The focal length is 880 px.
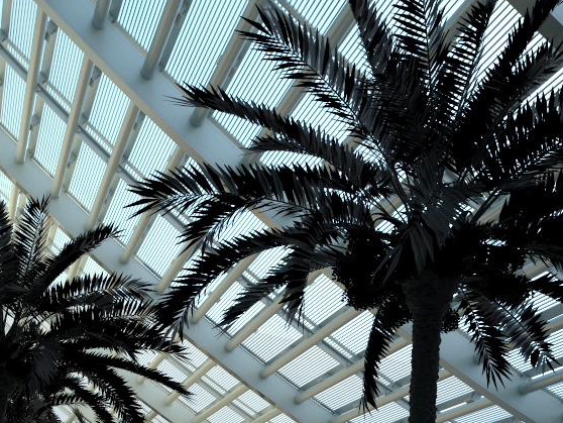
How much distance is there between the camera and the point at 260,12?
6.91m

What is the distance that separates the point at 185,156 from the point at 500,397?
6.58m

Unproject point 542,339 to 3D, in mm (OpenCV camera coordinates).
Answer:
(2815, 1342, 9353)

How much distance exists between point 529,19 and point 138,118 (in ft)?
28.7

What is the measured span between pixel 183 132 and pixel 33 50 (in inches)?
137

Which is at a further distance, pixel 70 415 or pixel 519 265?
pixel 70 415

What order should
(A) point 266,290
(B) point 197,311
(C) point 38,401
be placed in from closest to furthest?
(A) point 266,290 < (C) point 38,401 < (B) point 197,311

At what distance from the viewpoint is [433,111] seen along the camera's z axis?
697cm

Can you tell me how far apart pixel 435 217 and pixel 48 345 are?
6.35 m

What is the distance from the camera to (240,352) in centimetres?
1922

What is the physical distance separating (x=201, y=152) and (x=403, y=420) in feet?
25.5

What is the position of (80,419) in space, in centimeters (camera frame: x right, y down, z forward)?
(-573, 579, 2458)

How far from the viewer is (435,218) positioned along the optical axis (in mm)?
5914

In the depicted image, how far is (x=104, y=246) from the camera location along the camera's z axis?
19109 millimetres

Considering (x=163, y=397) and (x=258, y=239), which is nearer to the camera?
(x=258, y=239)

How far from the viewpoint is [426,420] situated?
23.3 ft

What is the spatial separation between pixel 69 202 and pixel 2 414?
325 inches

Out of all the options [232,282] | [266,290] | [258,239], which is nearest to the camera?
[258,239]

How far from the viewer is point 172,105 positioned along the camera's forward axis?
13889 millimetres

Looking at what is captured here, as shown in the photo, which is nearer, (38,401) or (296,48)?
(296,48)

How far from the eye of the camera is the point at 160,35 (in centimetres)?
1297

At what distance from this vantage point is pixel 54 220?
1907 centimetres

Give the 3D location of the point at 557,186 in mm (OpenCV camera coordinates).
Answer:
(2442, -222, 7959)
